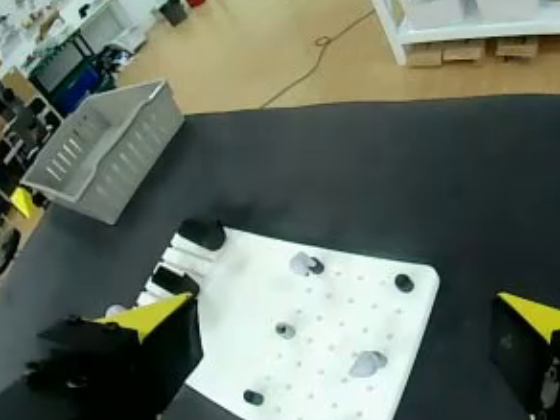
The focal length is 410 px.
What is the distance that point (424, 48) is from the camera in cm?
162.2

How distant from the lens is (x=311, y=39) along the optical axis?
2258 mm

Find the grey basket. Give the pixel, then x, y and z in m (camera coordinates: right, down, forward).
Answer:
(112, 146), at (-0.243, -0.082, 0.543)

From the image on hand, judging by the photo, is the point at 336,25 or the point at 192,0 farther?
the point at 192,0

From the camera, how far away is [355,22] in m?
2.15

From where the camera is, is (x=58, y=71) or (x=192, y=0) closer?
(x=58, y=71)

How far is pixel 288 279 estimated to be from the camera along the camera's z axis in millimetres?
346

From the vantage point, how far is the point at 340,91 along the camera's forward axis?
1.81m

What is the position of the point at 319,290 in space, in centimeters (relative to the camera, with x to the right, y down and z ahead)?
(3.0, 6.5, 32.3)

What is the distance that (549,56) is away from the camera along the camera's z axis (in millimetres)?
1264

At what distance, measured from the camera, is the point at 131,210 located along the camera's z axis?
1.872 ft

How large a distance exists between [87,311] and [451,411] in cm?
45.0

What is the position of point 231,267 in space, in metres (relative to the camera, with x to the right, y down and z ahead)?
(-0.048, 0.056, 0.390)

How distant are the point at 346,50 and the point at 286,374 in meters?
1.98

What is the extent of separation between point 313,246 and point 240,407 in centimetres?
15.5

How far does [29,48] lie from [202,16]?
1.86 metres

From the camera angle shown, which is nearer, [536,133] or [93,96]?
[536,133]

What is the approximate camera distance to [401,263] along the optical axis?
0.30 metres
